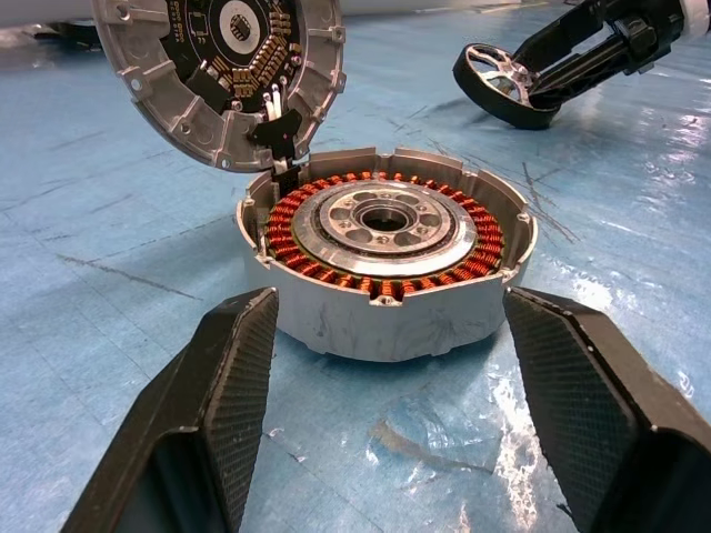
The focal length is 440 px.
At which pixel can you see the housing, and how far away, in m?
(383, 238), 0.138 m

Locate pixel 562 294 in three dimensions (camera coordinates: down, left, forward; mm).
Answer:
(9, -78, 162)

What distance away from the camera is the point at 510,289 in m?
0.112

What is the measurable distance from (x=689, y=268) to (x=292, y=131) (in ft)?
0.558

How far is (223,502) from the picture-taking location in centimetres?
6.7

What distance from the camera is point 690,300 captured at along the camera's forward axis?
0.161 meters

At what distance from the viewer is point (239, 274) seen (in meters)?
0.164

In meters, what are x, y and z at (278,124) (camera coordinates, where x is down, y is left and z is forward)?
(-0.052, 0.027, 0.156)

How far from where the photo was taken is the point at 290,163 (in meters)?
0.166

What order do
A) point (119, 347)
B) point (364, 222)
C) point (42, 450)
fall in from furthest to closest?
point (364, 222) → point (119, 347) → point (42, 450)

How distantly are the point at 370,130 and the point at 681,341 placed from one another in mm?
216

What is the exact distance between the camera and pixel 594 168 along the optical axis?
0.260m

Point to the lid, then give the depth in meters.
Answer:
(223, 67), 0.142 meters

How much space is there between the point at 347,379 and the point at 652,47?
0.275 metres

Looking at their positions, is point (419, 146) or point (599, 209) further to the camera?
point (419, 146)

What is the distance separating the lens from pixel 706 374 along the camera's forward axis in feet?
0.435

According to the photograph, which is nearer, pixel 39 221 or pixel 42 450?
pixel 42 450

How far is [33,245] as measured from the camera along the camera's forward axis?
0.172m

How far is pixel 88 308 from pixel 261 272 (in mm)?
68
